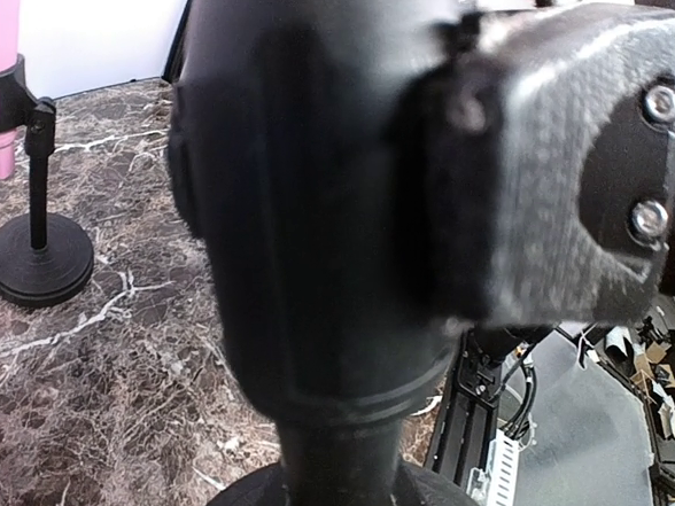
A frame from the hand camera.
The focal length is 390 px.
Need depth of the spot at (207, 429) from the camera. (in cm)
28.1 cm.

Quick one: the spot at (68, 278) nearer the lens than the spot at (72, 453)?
No.

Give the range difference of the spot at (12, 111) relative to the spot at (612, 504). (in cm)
-20.8 cm.

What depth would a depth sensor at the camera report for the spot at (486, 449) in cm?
39.2 cm.

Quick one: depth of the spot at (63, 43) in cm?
44.9 cm.

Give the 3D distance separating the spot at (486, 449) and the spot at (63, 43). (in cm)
81.5 cm.

